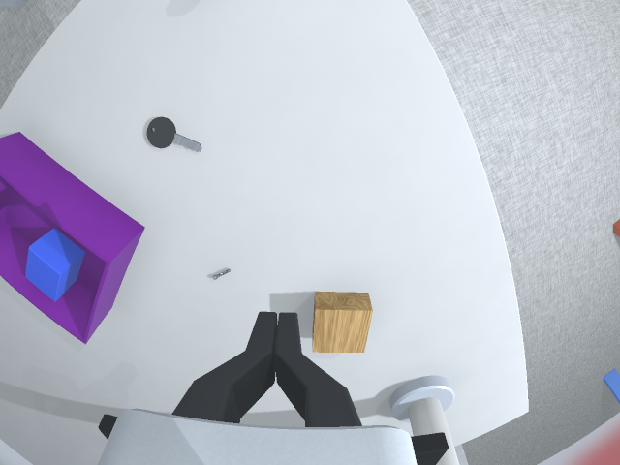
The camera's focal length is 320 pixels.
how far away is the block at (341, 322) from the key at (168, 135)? 8.8 inches
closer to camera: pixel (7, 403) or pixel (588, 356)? pixel (7, 403)
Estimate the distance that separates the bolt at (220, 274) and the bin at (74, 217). 5.7 inches
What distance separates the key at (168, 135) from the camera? 9.3 inches
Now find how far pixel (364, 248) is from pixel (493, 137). 37.4 inches
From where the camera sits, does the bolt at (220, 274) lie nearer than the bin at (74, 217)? no
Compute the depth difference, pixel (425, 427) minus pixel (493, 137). -24.8 inches
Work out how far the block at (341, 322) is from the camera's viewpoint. 11.3 inches
